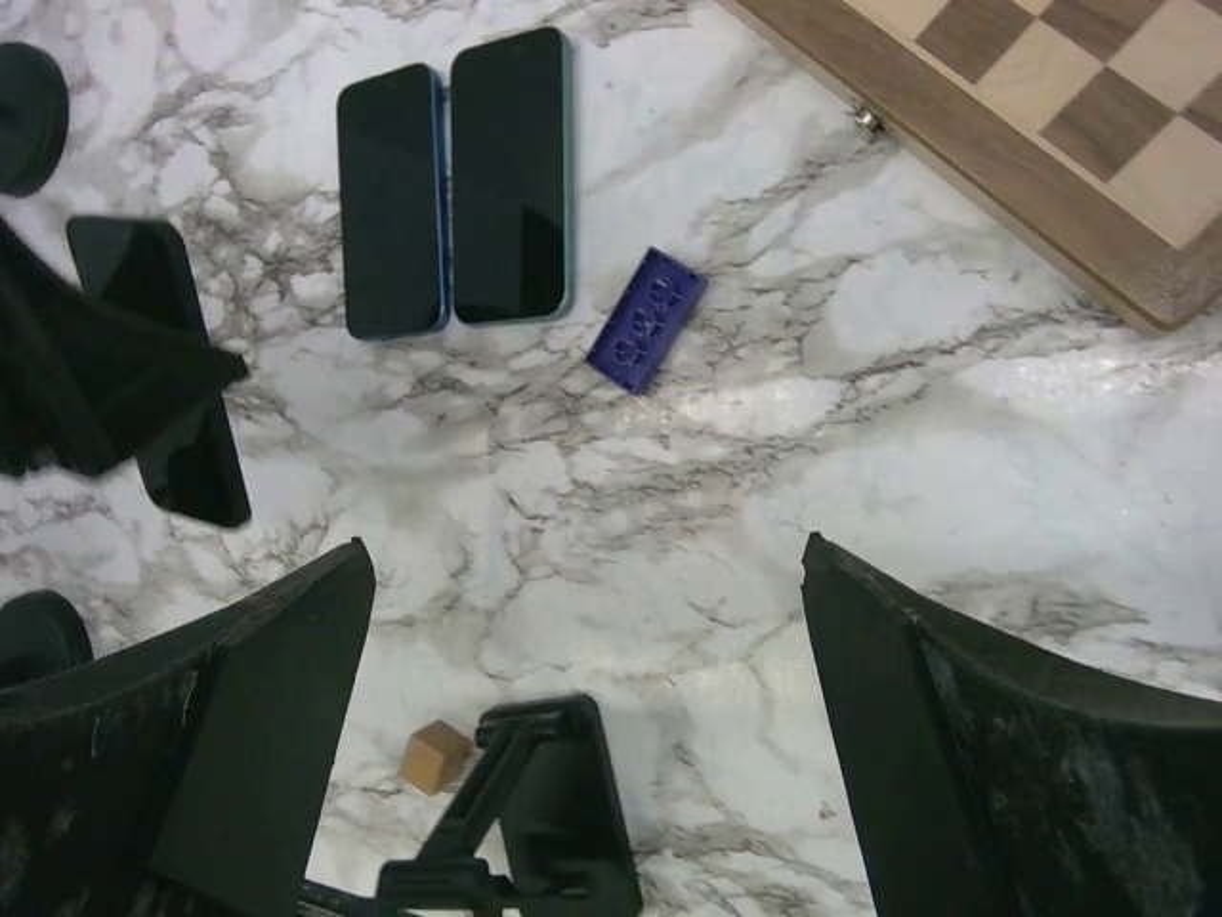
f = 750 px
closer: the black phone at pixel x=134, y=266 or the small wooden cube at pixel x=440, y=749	The black phone
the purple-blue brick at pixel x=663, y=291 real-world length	6.3 cm
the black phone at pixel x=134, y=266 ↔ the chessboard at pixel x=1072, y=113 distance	37.4 cm
